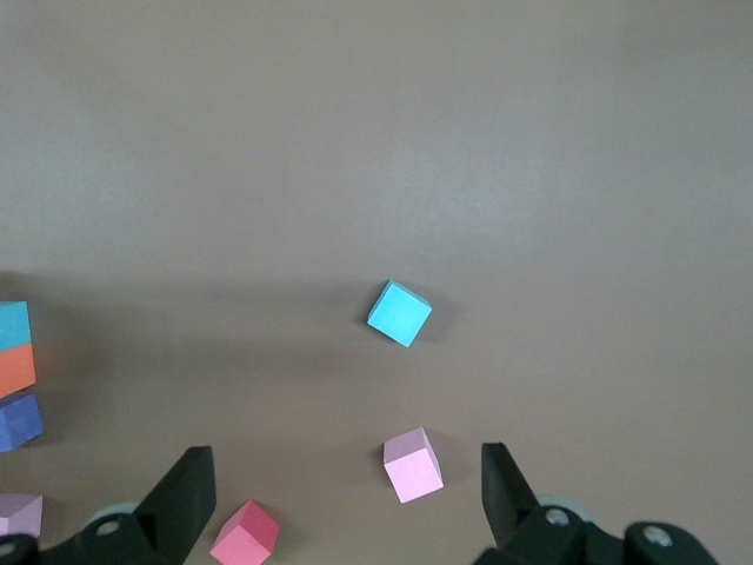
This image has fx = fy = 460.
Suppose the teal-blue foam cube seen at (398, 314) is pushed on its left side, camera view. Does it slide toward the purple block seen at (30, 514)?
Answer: no
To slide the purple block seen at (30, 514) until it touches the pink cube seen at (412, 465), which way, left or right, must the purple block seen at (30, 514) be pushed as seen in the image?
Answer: right
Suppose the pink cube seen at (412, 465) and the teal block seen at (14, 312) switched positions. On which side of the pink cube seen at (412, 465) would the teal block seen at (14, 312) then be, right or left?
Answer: right
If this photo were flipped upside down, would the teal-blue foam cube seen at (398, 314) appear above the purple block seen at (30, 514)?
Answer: no
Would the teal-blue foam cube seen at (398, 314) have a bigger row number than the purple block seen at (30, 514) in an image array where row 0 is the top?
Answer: no
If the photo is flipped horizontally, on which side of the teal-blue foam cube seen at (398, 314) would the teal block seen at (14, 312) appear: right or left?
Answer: right
